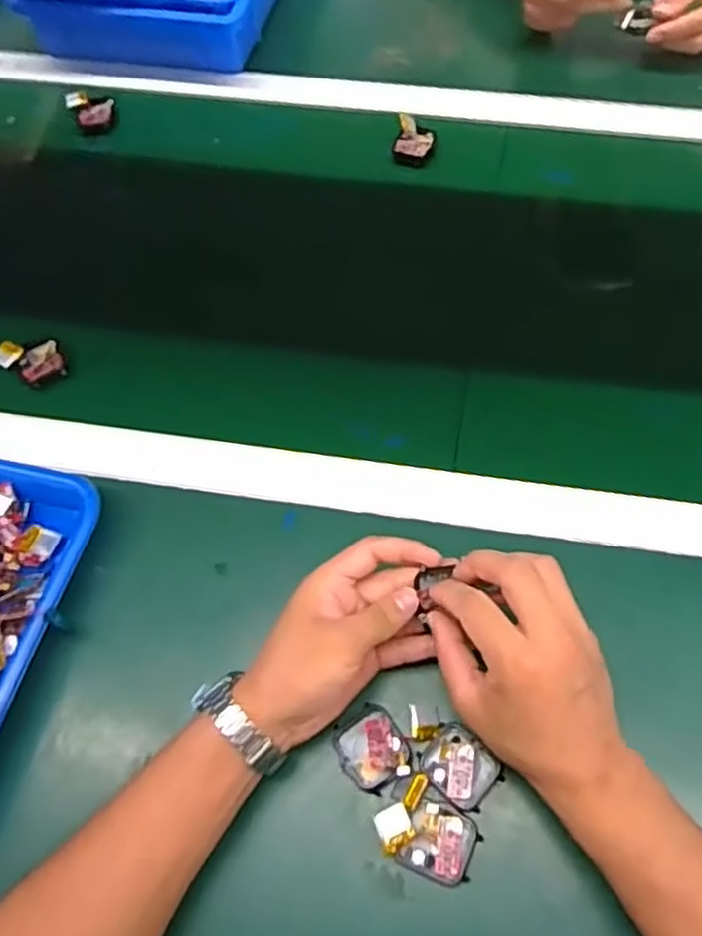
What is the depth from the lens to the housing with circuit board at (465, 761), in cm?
44.4
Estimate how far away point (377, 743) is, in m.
0.439
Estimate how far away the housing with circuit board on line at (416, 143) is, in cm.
71.2
